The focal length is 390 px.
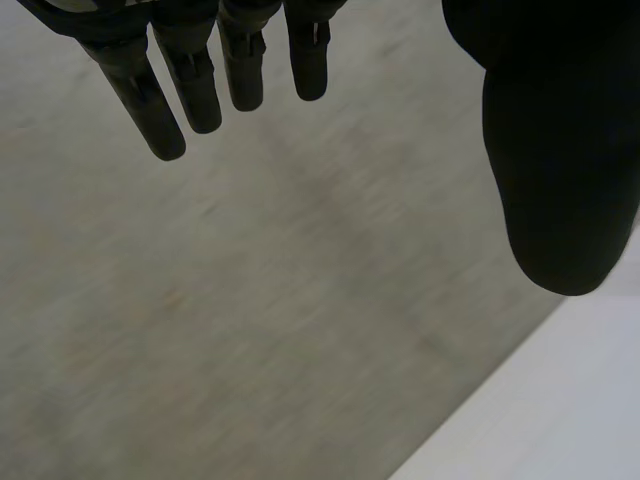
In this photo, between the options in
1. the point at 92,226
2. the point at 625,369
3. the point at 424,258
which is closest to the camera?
the point at 625,369

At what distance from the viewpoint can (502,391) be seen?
1.938 ft

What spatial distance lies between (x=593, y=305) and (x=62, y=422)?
0.80 meters

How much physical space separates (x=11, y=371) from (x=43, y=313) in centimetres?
8.0

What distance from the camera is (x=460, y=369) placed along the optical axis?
64.8 centimetres

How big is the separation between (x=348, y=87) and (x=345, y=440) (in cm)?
58.4

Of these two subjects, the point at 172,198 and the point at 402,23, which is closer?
the point at 172,198

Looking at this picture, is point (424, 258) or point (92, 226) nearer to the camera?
point (92, 226)

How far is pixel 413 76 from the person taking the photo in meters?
0.73

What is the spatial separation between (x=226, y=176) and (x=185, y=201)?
0.243 ft

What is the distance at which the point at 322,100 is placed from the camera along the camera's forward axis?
0.68m

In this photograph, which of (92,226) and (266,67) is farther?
(266,67)

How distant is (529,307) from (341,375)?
0.36 m

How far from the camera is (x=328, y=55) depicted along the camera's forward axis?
2.292 feet

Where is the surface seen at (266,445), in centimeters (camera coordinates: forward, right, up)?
(56.2, -7.9, -29.2)

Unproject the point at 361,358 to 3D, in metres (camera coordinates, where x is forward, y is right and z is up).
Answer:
(0.615, 0.063, -0.181)

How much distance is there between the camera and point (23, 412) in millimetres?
505

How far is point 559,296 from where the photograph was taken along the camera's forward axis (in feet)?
2.33

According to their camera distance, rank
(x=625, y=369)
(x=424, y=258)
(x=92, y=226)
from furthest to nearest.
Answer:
(x=424, y=258) → (x=92, y=226) → (x=625, y=369)

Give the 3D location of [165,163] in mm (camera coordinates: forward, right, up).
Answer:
(602, -239, 123)

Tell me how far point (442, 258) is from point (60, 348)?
59.3 cm

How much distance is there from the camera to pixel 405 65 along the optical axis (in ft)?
2.39

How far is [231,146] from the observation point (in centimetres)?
62.9
